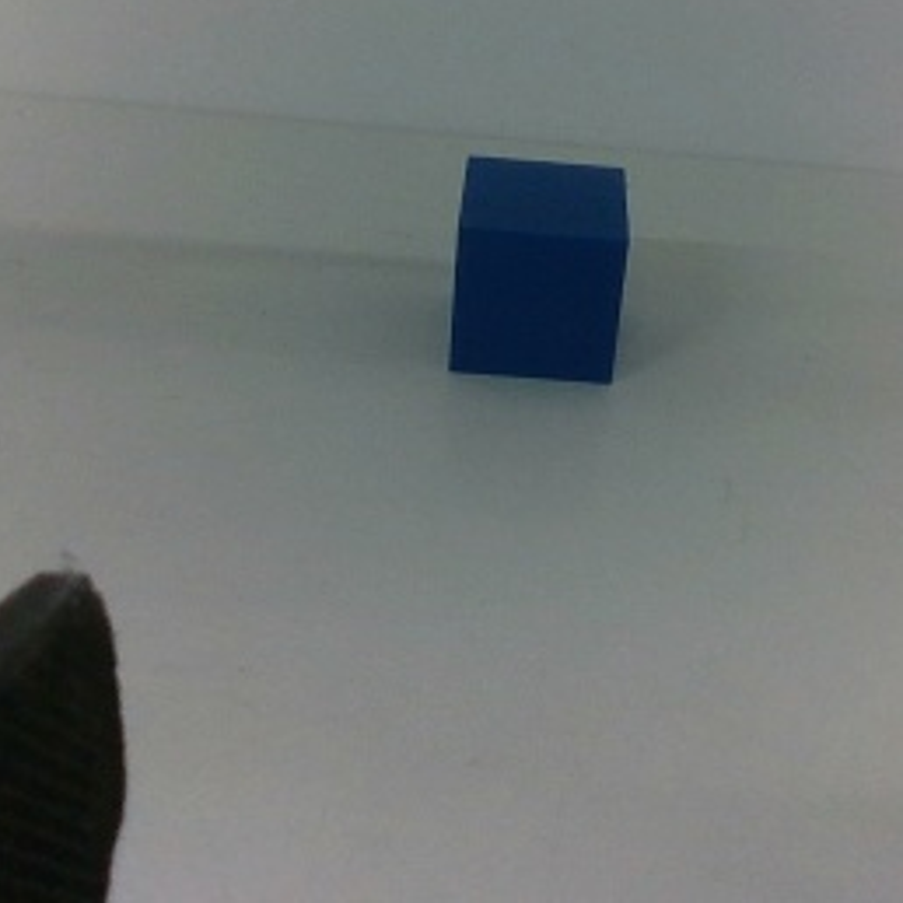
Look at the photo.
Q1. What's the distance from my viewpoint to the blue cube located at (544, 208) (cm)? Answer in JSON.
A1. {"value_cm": 47.7}

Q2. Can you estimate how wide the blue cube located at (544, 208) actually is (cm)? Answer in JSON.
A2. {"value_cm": 5.0}

